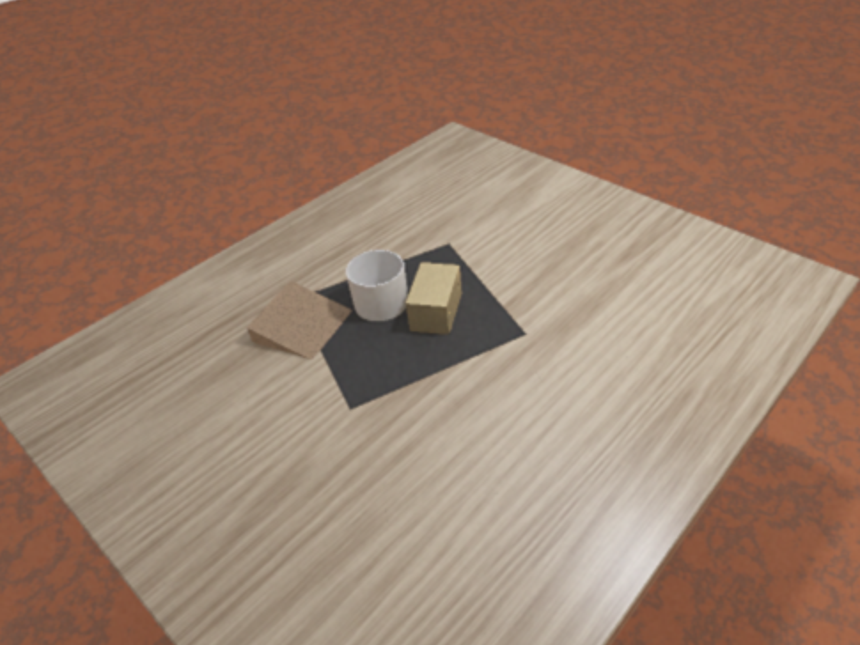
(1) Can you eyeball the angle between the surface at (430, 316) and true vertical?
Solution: 0 deg.
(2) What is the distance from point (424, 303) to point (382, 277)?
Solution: 0.137 m.
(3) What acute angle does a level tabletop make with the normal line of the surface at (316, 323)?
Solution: 74 deg.
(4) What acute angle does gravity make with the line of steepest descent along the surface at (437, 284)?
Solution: 90 deg.
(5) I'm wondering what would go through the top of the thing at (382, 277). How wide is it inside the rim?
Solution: 0.081 m.
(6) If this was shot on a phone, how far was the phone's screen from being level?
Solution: 47 deg.
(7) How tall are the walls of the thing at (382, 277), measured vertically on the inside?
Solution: 0.067 m.
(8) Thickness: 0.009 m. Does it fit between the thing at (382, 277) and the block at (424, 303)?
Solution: Yep.
